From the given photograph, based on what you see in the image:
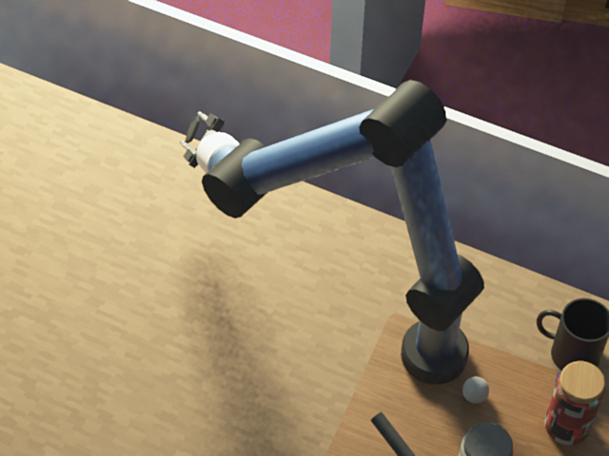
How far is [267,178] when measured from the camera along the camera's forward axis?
81.99 inches

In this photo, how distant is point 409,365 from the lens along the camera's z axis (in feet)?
7.569

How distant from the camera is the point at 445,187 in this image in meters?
2.630

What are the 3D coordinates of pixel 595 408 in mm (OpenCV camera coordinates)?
(442, 276, 2169)

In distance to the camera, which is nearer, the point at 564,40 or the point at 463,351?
the point at 463,351

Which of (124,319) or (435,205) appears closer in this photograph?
(435,205)

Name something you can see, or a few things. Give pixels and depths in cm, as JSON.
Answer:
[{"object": "jar", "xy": [575, 403], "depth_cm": 215.1}, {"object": "mug", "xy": [582, 325], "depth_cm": 235.0}]

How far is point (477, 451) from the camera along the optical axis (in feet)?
6.999

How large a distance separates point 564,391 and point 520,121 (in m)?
1.493

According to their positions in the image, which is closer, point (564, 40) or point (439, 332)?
point (439, 332)

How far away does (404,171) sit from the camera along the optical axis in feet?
6.534

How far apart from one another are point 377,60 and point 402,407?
1218mm

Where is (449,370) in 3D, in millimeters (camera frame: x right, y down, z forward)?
(234, 229, 2295)

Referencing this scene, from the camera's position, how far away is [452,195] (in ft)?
8.654

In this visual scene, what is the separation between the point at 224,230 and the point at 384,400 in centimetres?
43.1

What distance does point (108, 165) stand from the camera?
101.29 inches

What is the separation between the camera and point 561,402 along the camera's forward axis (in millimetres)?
2168

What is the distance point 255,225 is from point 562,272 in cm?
59.8
